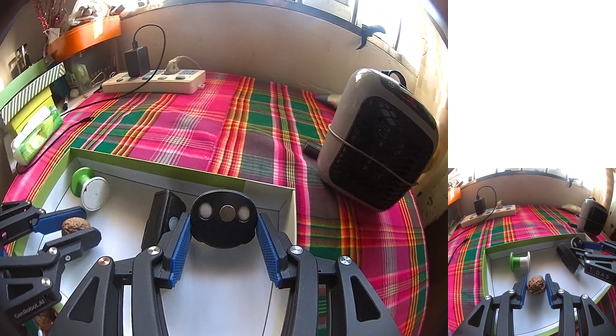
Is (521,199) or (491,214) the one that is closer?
(491,214)

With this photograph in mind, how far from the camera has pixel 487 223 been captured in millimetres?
246

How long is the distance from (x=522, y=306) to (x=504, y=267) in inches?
3.40

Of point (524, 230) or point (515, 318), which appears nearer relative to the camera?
point (515, 318)

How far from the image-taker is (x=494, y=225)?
9.11 inches

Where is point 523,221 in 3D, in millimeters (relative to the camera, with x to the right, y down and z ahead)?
(-29, -99, 249)

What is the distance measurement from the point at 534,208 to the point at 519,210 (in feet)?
0.256

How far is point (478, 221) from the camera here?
25.0 centimetres

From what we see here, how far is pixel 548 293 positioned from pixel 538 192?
1.593 ft

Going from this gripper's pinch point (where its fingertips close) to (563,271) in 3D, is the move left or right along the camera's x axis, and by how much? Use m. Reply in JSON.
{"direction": "right", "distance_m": 0.053}

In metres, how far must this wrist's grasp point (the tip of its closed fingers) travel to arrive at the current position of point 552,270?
0.036

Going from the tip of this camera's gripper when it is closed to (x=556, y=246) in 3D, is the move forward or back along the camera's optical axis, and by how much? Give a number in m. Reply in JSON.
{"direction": "forward", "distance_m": 0.051}

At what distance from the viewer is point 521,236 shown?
19.6 centimetres

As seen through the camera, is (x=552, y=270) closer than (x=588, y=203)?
Yes

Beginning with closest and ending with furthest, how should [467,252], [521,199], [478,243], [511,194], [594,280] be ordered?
1. [594,280]
2. [467,252]
3. [478,243]
4. [511,194]
5. [521,199]

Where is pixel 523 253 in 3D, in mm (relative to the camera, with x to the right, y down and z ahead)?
(-18, 3, 159)

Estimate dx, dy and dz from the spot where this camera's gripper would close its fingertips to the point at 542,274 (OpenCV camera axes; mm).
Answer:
(12, -2, 5)

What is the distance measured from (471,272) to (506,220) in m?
0.199

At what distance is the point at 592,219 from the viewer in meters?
0.189

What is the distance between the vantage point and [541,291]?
3.76 inches

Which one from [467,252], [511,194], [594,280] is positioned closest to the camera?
[594,280]

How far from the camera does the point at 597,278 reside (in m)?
0.074

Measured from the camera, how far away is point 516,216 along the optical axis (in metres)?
0.280

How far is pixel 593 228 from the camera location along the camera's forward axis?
0.691ft

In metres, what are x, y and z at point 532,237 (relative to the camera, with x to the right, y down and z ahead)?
(0.001, -0.035, 0.198)

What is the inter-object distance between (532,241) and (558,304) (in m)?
0.113

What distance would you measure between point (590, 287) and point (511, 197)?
0.504 metres
